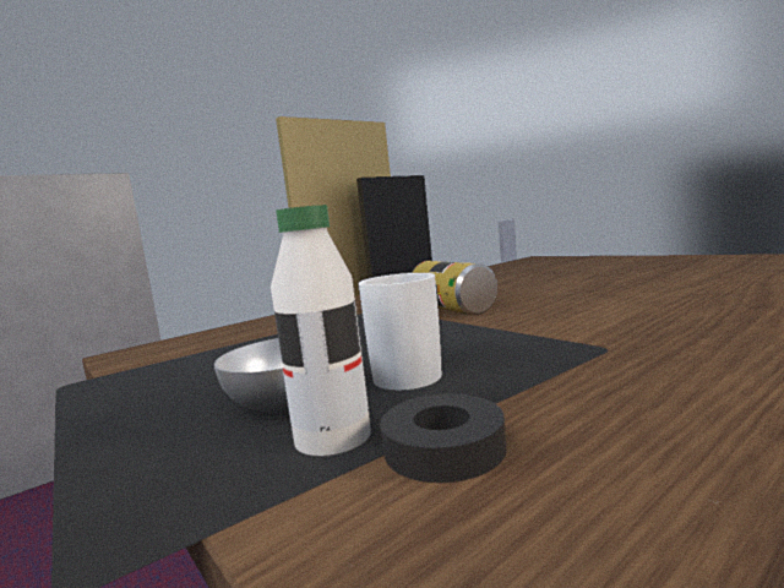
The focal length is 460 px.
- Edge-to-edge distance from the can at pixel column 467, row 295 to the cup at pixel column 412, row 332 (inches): 7 inches
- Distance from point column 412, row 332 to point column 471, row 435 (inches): 5 inches
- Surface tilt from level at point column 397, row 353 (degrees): 88 deg
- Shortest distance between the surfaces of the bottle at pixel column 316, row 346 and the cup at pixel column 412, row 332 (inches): 2 inches
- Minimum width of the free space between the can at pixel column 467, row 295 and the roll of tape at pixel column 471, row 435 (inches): 11 inches
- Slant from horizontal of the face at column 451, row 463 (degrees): 90 deg
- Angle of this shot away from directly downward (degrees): 81 deg
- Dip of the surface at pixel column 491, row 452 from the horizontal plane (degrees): 90 deg
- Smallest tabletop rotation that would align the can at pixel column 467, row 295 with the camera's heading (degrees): 27 deg
